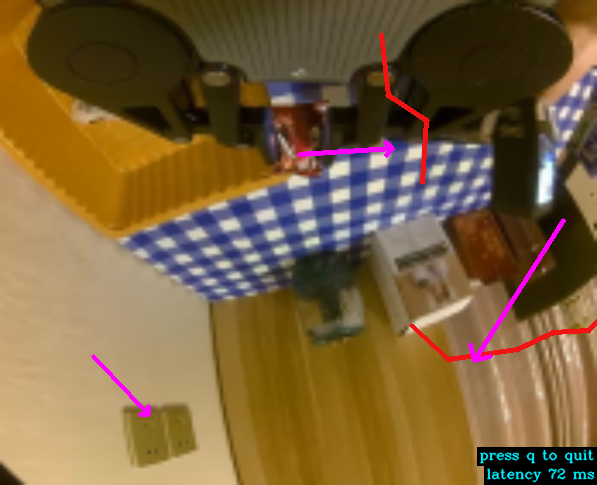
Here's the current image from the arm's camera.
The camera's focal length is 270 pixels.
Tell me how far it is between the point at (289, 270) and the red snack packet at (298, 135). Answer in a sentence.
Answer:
The distance is about 465 mm.
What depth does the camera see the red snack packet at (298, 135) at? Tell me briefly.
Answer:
Somewhere near 130 mm.
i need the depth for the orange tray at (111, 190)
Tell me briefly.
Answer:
Maybe 252 mm.
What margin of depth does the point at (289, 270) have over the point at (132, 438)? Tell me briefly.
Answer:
Around 331 mm deeper.
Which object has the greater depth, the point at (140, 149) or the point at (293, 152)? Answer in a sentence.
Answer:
The more distant is the point at (140, 149).
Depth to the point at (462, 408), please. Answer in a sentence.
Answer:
It's about 423 mm away.
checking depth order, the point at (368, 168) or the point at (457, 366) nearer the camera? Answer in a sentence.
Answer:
The nearer one is the point at (368, 168).
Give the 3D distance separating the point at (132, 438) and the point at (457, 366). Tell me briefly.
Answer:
~1465 mm
